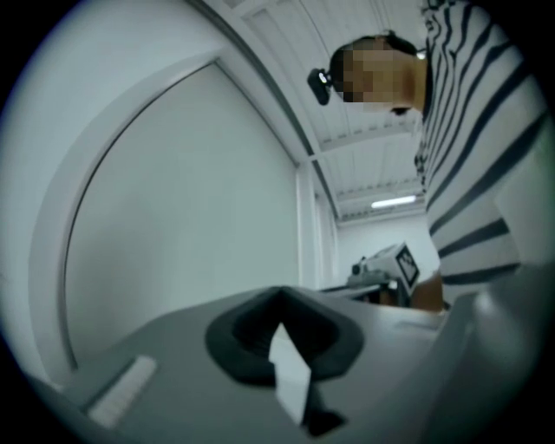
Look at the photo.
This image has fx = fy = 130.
the surface at (200, 248) depth (from camera):
0.48 m
depth difference (the surface at (283, 120) farther than the surface at (252, 213)):
0.40 m
Distance (the surface at (200, 224), the surface at (200, 248)):
0.10 m
the surface at (375, 131) distance from the surface at (252, 213):
2.11 m
far object the surface at (200, 224) vs the surface at (335, 205):
the surface at (335, 205)
distance from the surface at (385, 245) to the surface at (283, 120):
4.25 m
distance from camera to the surface at (385, 245):
3.30 m
